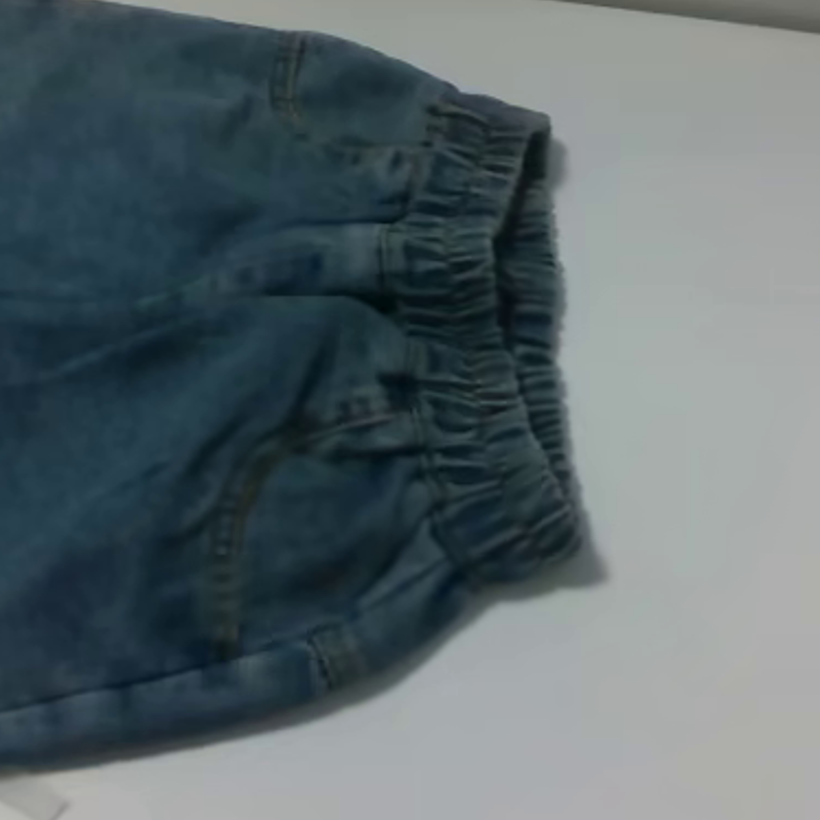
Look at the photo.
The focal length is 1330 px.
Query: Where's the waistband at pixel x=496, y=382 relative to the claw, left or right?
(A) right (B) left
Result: (A) right
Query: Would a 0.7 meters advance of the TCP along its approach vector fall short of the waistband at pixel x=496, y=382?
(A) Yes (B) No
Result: (B) No
